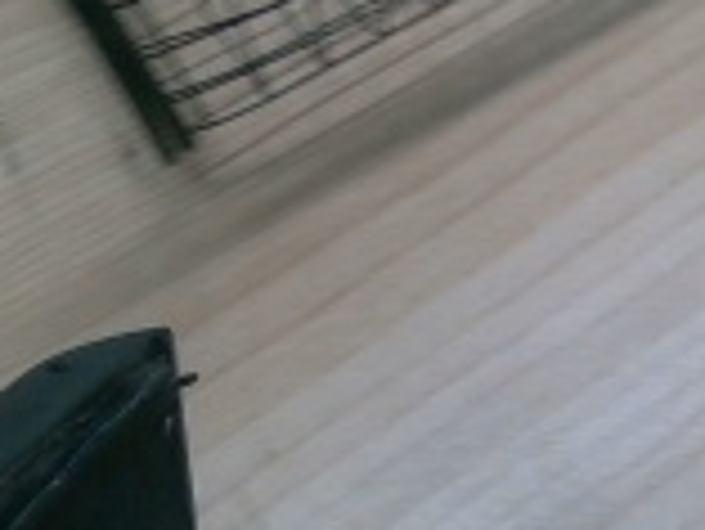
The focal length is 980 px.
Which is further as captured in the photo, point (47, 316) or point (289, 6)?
point (289, 6)

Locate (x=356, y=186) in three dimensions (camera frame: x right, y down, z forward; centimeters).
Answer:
(0.2, -1.5, 19.7)

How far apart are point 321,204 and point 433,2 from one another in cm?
5.3

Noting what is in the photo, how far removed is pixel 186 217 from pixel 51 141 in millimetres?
35

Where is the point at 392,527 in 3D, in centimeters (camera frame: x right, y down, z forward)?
(0.7, 4.5, 16.6)

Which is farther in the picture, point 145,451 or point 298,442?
point 298,442

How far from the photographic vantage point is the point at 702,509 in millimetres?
157

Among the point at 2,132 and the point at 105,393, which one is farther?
the point at 2,132

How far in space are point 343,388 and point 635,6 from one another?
0.334 feet

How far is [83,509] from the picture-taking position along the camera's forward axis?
76 millimetres

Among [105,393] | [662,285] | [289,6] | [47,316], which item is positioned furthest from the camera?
[289,6]

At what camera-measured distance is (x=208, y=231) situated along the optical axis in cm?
19.8

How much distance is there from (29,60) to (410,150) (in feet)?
0.28

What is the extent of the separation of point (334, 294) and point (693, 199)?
7.1 cm

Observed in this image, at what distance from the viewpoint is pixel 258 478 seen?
175 mm

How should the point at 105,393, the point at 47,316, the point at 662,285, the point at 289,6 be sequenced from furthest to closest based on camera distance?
1. the point at 289,6
2. the point at 47,316
3. the point at 662,285
4. the point at 105,393

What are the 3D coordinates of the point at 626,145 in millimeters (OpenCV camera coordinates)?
(54, -24, 189)

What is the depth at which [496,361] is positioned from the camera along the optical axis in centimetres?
17.5

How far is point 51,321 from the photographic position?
19.6cm

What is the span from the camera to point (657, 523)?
15.7 centimetres

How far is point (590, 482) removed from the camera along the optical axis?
0.533ft

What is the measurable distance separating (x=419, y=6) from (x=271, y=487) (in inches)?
4.16

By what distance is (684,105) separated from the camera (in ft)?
0.63
